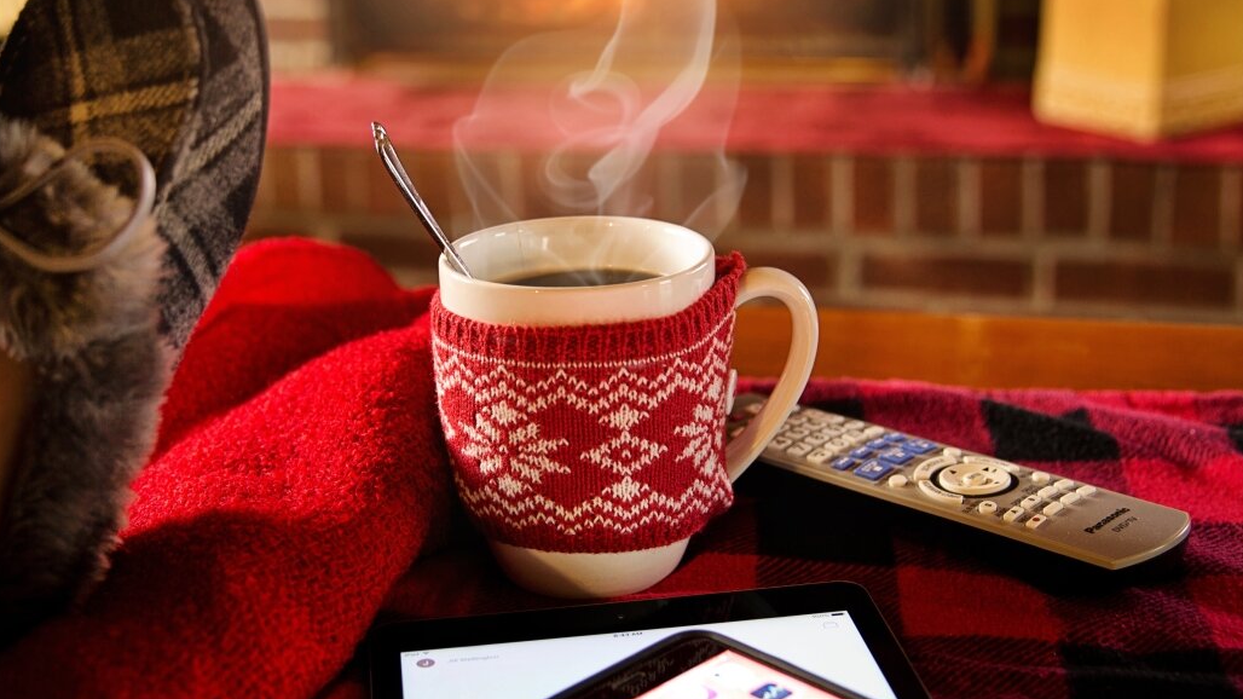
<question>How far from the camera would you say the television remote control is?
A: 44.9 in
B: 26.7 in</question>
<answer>B</answer>
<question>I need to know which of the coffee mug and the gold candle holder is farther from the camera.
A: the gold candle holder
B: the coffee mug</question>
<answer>A</answer>
